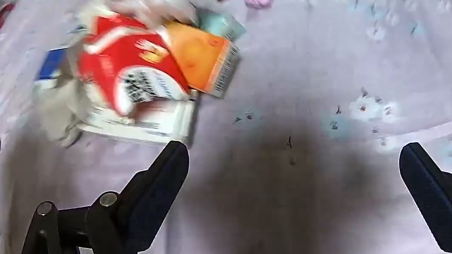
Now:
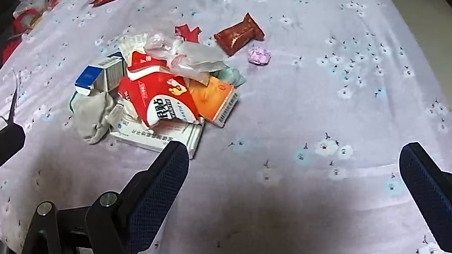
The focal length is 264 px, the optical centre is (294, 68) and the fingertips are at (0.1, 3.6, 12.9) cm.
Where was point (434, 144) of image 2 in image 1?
out of view
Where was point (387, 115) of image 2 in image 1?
[430, 57]
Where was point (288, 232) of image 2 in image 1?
[328, 235]
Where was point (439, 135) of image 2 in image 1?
out of view
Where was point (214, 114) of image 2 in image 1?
[208, 81]
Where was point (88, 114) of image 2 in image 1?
[57, 110]
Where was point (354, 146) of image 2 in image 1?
[399, 103]
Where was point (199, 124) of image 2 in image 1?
[191, 99]
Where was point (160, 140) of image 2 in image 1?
[144, 129]
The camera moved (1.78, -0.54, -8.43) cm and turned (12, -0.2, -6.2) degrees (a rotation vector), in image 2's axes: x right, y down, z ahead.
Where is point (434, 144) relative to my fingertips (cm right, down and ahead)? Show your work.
In image 1: out of view, so can't triangulate
Depth by eye ≈ 28.8 cm
Right of the camera ≈ 17.5 cm
Down from the camera ≈ 9.5 cm
From the fingertips = (right, down, depth) − fingertips = (17.5, 9.5, 28.8) − (0.1, 3.6, 12.9) = (17.4, 5.9, 15.9) cm
Would the fingertips close on that exact spot? no
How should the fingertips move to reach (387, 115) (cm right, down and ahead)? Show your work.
In image 1: (430, 57)
Lens distortion: too large to triangulate
Depth by eye ≈ 32.6 cm
Right of the camera ≈ 12.1 cm
Down from the camera ≈ 6.1 cm
From the fingertips = (right, down, depth) − fingertips = (12.1, 6.1, 32.6) − (0.1, 3.6, 12.9) = (12.0, 2.5, 19.7) cm
Would the fingertips close on that exact spot? no
